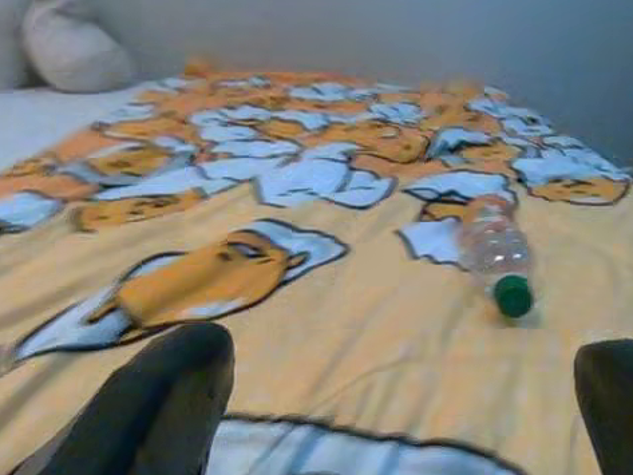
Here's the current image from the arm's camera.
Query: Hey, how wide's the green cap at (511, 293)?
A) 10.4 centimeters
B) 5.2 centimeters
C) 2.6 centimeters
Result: C) 2.6 centimeters
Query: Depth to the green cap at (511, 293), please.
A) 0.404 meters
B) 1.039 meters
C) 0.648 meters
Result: A) 0.404 meters
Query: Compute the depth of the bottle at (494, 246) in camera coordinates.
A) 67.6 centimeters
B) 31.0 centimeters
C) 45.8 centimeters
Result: C) 45.8 centimeters
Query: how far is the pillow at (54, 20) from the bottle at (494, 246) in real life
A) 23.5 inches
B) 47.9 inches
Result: B) 47.9 inches
